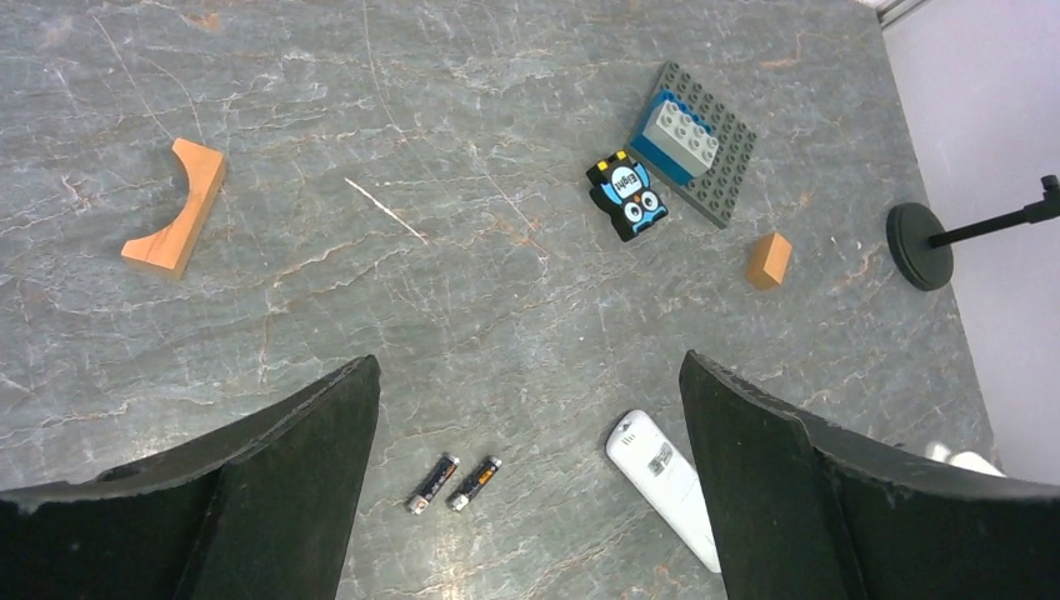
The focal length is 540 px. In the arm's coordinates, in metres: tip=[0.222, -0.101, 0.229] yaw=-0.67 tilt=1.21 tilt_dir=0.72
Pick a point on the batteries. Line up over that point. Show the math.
Batteries: pixel (475, 483)
Where the gripper would land: (381, 422)
Error right in the picture ≈ 0.062 m
Error up in the picture ≈ -0.036 m
Picture right, in the arm's axes = (cos(yaw), sin(yaw)) = (cos(-0.67), sin(-0.67)) = (0.784, -0.621)
Picture up, in the arm's axes = (-sin(yaw), cos(yaw)) = (0.621, 0.784)
Move = error right * picture right + error up * picture up = 0.062 * (0.784, -0.621) + (-0.036) * (0.621, 0.784) = (0.026, -0.067) m
Target = tip + move = (0.222, -0.101) + (0.026, -0.067) = (0.248, -0.168) m
Distance to move = sqrt(0.026^2 + (-0.067)^2) = 0.072 m
Lined up before the move (within 0.02 m)? 0.072 >= 0.02, so no
